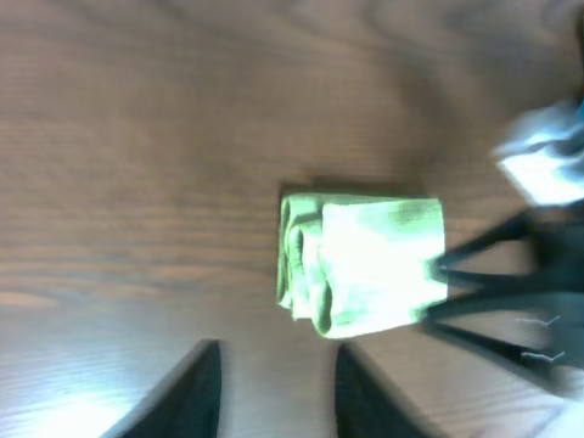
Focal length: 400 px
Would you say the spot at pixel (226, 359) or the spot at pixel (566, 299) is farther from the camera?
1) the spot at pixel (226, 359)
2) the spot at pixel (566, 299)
1) the spot at pixel (226, 359)
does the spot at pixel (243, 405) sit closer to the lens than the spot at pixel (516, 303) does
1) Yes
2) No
2) No
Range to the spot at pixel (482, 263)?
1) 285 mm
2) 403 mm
2) 403 mm
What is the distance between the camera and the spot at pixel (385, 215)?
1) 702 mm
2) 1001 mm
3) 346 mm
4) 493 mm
3) 346 mm
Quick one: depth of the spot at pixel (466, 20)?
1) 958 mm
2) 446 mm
2) 446 mm
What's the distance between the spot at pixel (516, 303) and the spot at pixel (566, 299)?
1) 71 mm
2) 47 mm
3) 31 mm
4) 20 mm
4) 20 mm
